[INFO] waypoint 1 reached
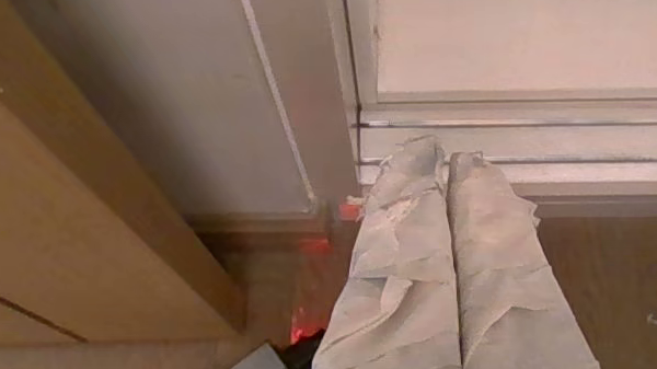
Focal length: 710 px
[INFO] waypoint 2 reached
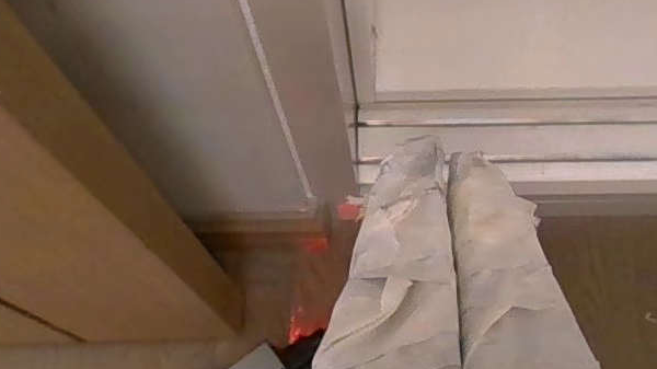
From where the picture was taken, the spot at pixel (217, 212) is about 695 millimeters away.
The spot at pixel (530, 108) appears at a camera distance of 677 millimeters.
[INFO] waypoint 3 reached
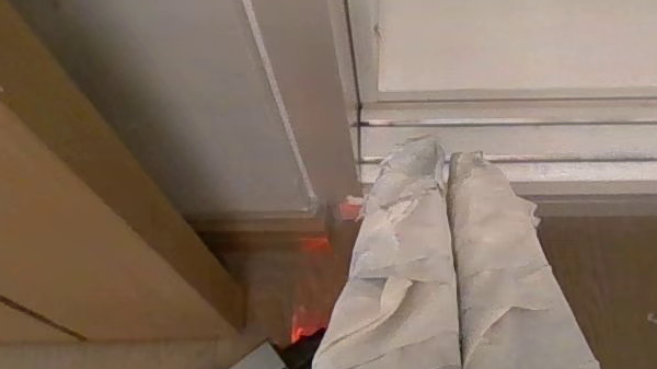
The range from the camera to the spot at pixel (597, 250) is 687 millimeters.
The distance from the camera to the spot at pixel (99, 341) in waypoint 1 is 666 millimeters.
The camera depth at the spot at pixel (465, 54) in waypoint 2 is 703 millimeters.
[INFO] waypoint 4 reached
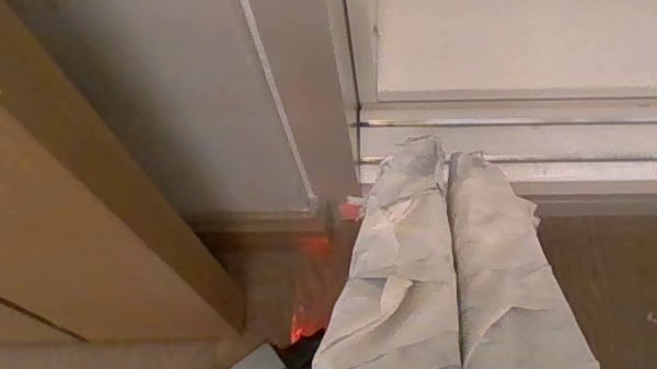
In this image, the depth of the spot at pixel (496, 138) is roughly 666 millimeters.
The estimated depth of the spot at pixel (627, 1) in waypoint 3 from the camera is 720 millimeters.
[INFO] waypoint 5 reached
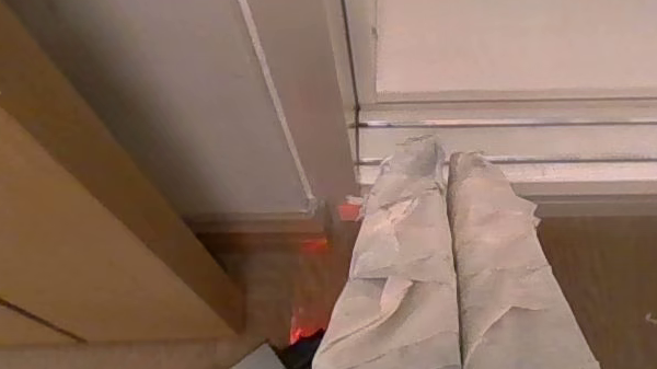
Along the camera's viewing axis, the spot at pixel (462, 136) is 673 millimeters out.
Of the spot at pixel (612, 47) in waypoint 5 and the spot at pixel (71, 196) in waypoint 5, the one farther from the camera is the spot at pixel (612, 47) in waypoint 5.
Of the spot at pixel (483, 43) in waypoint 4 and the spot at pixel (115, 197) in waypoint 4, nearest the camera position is the spot at pixel (115, 197) in waypoint 4.
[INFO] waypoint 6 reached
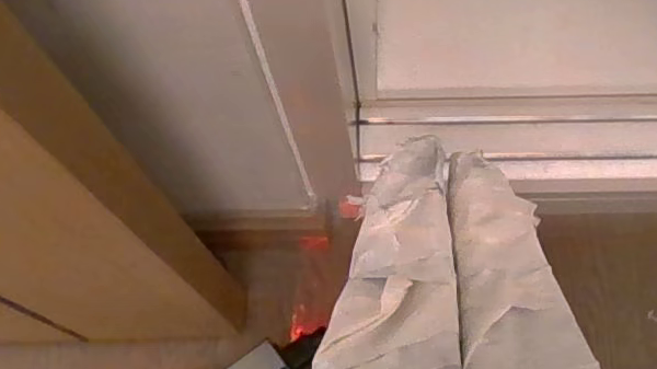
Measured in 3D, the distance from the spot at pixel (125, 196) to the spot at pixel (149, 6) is 116 millimeters.
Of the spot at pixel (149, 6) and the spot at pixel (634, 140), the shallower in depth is the spot at pixel (149, 6).
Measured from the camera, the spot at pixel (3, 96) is 332 millimeters away.
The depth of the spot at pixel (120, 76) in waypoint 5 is 496 millimeters.
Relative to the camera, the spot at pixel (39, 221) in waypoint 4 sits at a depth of 434 millimeters.
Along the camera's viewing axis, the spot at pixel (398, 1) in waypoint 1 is 728 millimeters out.
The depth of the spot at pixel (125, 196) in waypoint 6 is 446 millimeters.
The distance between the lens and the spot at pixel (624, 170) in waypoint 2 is 672 millimeters.
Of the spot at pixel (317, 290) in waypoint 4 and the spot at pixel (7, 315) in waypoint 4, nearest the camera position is the spot at pixel (7, 315) in waypoint 4.
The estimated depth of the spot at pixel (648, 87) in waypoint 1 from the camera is 684 millimeters.
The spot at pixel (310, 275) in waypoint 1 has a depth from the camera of 690 millimeters.
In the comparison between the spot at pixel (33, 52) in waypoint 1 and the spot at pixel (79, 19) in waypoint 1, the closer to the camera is the spot at pixel (33, 52) in waypoint 1.
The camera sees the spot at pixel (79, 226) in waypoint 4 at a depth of 439 millimeters.
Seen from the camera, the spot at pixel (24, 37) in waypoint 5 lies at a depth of 348 millimeters.
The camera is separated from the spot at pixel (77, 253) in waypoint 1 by 477 millimeters.
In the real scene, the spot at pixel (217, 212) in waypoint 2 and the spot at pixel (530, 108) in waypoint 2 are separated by 317 millimeters, point to point.
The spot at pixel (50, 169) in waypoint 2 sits 379 millimeters from the camera.
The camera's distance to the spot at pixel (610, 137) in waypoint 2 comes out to 663 millimeters.
